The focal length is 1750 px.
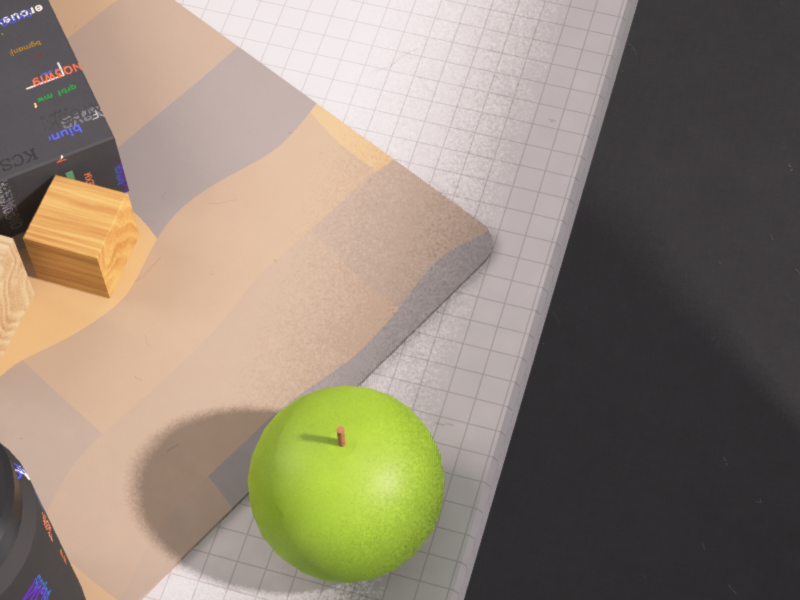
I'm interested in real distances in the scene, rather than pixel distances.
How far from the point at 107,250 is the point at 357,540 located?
159 mm

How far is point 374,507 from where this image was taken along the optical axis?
0.561 metres

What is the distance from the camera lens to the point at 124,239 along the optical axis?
0.662 m

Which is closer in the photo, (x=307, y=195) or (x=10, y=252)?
(x=10, y=252)

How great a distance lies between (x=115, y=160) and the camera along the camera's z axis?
2.194ft

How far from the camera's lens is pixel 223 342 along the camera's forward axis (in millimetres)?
653

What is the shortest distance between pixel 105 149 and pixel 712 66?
0.985 metres

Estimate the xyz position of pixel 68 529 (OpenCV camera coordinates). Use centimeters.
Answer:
(-11.7, 8.1, 61.6)

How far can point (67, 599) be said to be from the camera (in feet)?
1.830

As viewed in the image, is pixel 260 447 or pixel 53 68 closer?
pixel 260 447

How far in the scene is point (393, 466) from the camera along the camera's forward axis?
0.565 m

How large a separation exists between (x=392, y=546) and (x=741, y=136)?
3.331ft

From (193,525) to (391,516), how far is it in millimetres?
88

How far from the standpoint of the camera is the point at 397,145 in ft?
2.297

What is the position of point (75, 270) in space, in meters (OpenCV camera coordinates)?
(-0.121, -0.011, 0.653)

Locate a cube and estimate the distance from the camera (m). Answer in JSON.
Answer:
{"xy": [82, 236], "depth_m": 0.643}

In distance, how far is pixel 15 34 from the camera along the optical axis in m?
0.683
